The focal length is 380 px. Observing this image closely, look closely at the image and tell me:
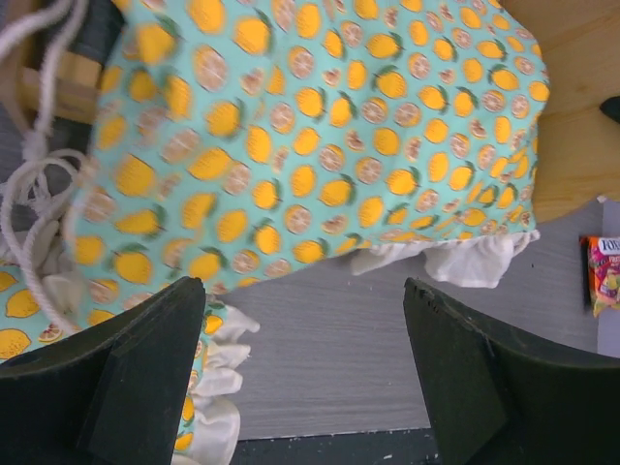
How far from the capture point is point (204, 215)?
0.23 metres

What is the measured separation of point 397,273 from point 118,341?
44.4cm

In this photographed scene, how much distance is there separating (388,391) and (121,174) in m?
0.41

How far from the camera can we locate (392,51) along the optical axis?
0.924 feet

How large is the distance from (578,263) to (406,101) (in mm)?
650

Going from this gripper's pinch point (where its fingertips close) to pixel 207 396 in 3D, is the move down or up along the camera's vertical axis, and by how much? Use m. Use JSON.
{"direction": "down", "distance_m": 0.126}

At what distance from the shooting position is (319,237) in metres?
0.28

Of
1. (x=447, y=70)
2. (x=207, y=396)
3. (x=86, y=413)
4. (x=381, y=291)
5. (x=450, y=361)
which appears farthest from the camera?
(x=381, y=291)

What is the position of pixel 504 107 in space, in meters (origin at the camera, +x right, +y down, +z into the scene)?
(0.165, -0.109, 0.322)

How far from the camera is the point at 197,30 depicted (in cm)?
20.1

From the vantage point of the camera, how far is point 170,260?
0.23m

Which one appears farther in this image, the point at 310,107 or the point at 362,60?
the point at 362,60

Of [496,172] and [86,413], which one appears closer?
[86,413]

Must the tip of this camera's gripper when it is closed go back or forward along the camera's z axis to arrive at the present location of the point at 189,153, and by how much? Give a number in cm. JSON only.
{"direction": "forward", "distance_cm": 6.7}

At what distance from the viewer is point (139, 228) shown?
222 mm

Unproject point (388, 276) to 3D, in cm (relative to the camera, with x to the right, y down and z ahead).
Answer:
(10.0, 5.4, 48.9)

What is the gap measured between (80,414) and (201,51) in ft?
0.62

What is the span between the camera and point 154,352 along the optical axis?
0.10 metres

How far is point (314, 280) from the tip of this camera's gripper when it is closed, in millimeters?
286

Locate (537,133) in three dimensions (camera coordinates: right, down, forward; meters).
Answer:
(0.243, -0.109, 0.404)

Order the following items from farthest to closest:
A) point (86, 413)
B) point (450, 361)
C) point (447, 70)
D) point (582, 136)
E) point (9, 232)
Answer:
1. point (582, 136)
2. point (447, 70)
3. point (9, 232)
4. point (450, 361)
5. point (86, 413)

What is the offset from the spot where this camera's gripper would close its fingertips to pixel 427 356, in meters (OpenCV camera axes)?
(0.039, 0.019, -0.033)

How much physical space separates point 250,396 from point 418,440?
25.6cm

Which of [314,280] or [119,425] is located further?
[314,280]

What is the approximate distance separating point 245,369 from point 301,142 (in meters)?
0.25

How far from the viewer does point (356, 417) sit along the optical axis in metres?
0.45

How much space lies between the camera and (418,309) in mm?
126
